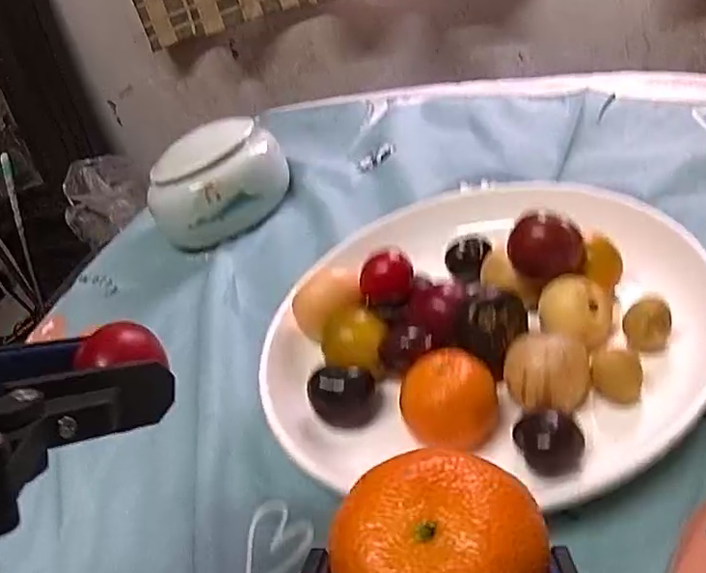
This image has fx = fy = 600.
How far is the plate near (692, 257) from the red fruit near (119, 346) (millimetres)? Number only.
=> 284
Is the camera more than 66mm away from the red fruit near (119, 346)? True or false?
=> True
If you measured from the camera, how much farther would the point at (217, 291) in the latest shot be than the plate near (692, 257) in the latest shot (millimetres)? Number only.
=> 170
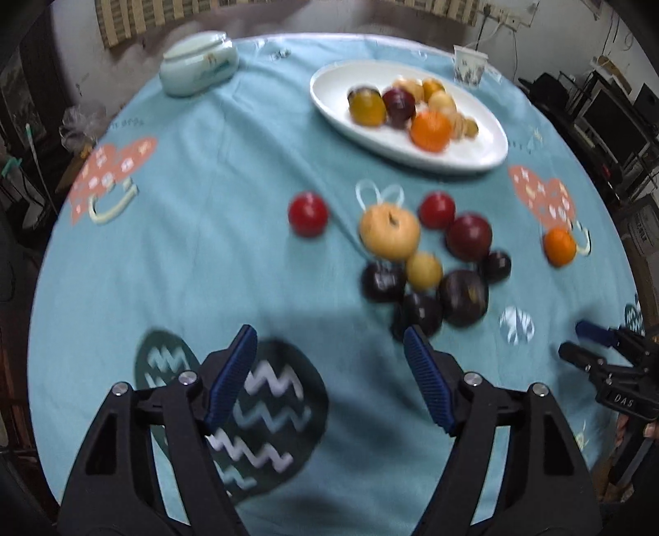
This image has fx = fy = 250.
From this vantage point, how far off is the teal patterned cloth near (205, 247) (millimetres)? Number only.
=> 180
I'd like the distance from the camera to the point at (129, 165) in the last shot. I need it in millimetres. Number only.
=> 212
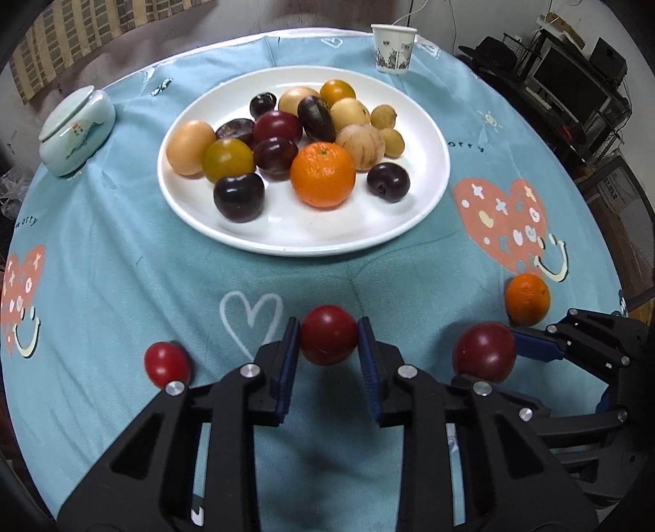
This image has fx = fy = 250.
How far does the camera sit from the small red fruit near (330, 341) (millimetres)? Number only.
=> 114
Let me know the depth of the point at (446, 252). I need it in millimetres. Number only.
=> 183
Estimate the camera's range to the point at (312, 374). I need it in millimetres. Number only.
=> 141
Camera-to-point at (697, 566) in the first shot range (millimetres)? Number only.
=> 187
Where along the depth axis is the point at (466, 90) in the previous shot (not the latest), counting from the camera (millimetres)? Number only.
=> 350
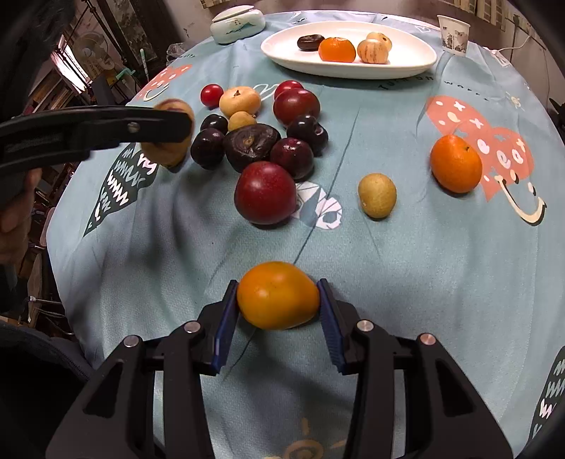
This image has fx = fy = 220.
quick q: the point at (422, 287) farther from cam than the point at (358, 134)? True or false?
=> False
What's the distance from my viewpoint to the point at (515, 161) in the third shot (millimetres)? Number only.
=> 242
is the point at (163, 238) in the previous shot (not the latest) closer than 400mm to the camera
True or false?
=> True
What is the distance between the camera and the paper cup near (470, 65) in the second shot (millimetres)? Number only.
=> 311
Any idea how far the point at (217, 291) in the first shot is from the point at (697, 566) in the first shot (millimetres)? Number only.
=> 380
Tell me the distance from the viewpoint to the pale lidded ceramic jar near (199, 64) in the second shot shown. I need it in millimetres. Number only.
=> 244
